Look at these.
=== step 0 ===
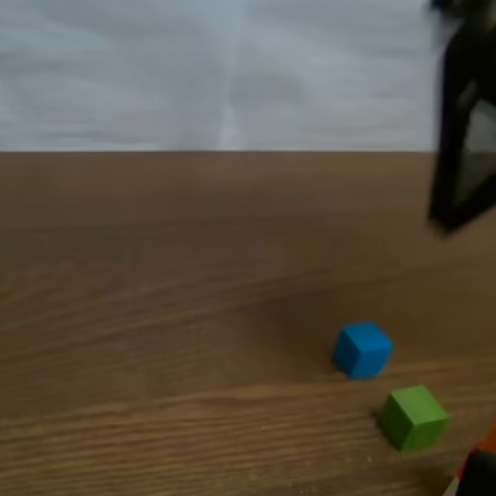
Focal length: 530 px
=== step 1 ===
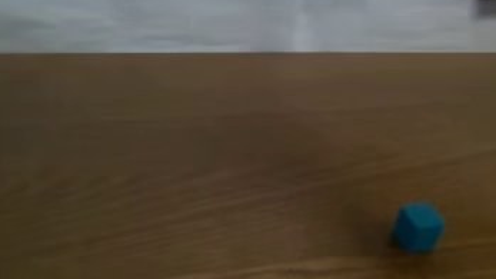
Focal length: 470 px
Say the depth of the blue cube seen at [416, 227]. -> 0.354m from the camera.
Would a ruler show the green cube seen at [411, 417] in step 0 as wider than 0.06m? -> No
